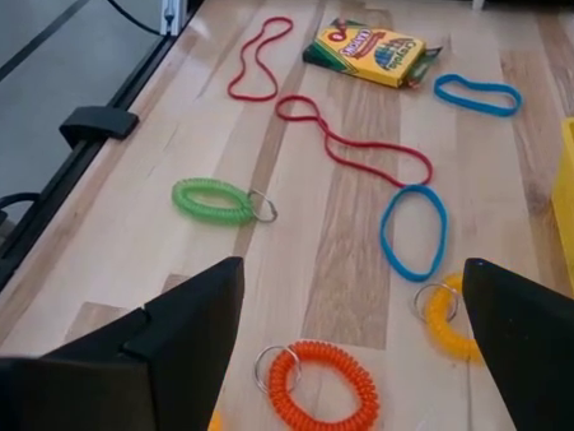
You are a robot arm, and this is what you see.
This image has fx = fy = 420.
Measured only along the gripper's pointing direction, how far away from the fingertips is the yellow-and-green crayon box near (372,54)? 0.302 meters
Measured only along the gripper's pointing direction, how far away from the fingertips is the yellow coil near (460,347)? 0.079 meters
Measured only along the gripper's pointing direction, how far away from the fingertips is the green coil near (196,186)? 0.179 meters
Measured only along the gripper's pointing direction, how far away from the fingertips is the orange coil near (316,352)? 0.079 meters
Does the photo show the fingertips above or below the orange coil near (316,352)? above
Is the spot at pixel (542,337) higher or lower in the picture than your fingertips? lower
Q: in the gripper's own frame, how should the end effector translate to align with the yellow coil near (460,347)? 0.065 meters right, then 0.090 meters down
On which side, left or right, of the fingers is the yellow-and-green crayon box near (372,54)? right
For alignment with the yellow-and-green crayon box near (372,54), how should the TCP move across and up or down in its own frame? 0.041 meters right, then 0.050 meters up
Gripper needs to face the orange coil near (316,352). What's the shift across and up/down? 0.010 meters left, then 0.093 meters down
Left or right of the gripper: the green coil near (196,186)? left
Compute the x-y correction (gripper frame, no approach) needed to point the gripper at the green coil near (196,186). 0.093 meters left, then 0.035 meters down
